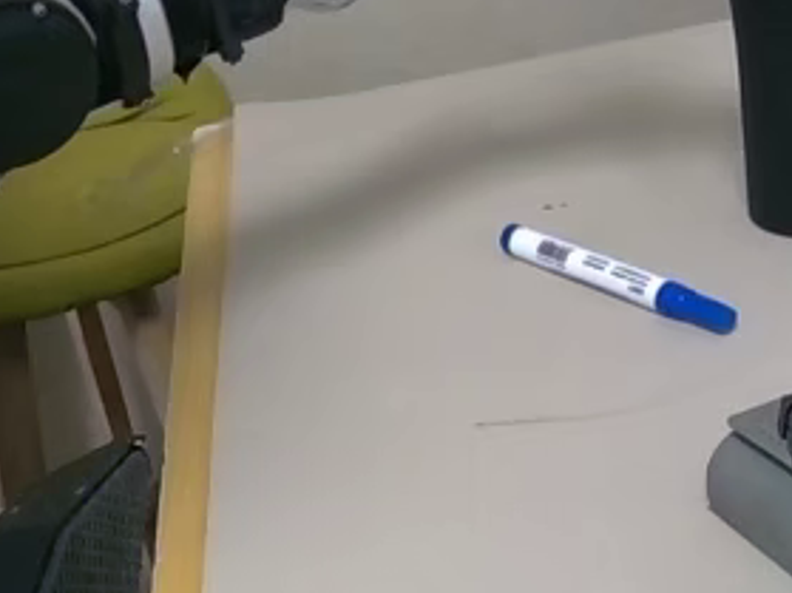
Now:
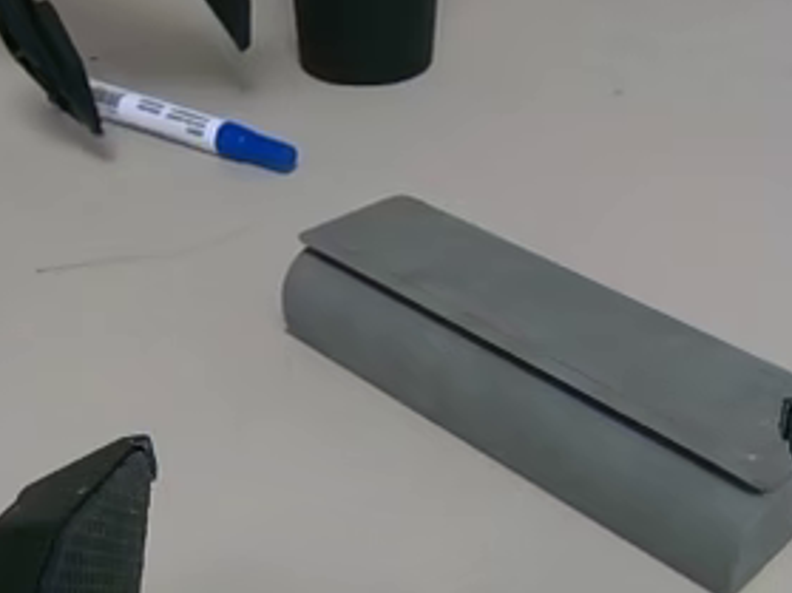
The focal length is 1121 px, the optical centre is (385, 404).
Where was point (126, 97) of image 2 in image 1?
[574, 253]
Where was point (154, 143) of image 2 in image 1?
[598, 298]
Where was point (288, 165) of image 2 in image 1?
[726, 327]
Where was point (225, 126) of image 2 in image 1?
[666, 285]
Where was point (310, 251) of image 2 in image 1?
[737, 435]
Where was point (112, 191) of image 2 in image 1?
[555, 348]
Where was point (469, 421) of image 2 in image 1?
out of view
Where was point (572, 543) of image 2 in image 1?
out of view
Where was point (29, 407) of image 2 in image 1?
[459, 562]
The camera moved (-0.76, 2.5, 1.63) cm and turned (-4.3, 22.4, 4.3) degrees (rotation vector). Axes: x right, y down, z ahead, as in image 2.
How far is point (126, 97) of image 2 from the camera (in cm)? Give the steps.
In image 1: (574, 253)
Lens distortion: small
Corrected for the turn = (574, 253) rotated by (4.3, -22.4, -4.3) degrees = (114, 165)
Disparity in y = 165 - 97 = 68 px
Pixels from centre = 165 - 404 = -239 px
Depth = (focal length * move down - pixels from centre * move ahead) / disparity = (1121 * 2.5 - (-239) * 1.63) / 68 = (2802.5 - (-389.57)) / 68 = 3192.07 / 68 = 46.9 cm
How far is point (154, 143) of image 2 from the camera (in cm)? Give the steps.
In image 1: (598, 298)
Lens distortion: small
Corrected for the turn = (598, 298) rotated by (4.3, -22.4, -4.3) degrees = (142, 212)
Disparity in y = 212 - 143 = 69 px
Pixels from centre = 212 - 404 = -192 px
Depth = (focal length * move down - pixels from centre * move ahead) / disparity = (1121 * 2.5 - (-192) * 1.63) / 69 = (2802.5 - (-312.96)) / 69 = 3115.46 / 69 = 45.2 cm
